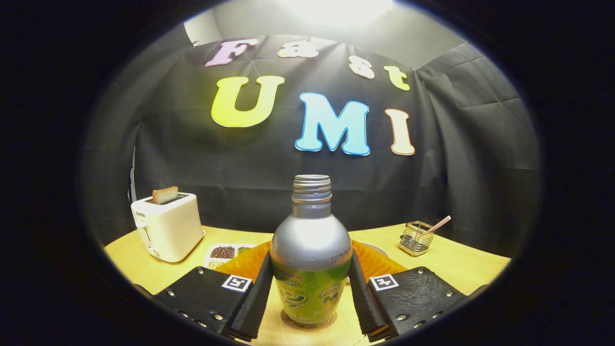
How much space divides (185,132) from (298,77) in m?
0.556

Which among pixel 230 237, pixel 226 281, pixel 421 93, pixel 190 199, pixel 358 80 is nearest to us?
pixel 226 281

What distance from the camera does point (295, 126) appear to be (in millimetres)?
566

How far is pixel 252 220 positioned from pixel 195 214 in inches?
9.22

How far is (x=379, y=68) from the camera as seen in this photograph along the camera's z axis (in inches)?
25.95

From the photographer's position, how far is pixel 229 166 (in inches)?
20.51

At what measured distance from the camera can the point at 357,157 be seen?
2.044ft

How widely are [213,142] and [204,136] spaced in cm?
5.6

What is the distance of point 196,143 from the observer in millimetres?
483

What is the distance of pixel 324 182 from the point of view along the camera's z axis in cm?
10.5

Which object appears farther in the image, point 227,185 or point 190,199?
point 227,185

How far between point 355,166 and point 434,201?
0.589 metres

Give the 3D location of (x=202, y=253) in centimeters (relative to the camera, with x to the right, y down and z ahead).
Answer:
(-29.0, 22.3, 29.3)

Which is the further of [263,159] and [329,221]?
[263,159]

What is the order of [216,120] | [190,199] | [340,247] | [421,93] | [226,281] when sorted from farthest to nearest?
[421,93], [216,120], [190,199], [340,247], [226,281]

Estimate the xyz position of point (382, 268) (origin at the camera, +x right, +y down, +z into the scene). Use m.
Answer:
(0.047, 0.070, 0.084)

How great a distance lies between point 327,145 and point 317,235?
0.535 metres

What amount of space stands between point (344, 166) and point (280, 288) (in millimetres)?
558

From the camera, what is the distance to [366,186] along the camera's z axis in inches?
25.04

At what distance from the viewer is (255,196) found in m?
0.545

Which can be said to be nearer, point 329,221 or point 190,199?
point 329,221

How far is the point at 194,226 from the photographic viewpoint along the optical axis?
32.9 centimetres

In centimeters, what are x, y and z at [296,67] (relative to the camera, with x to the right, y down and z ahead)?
(-7.6, -59.9, 55.4)
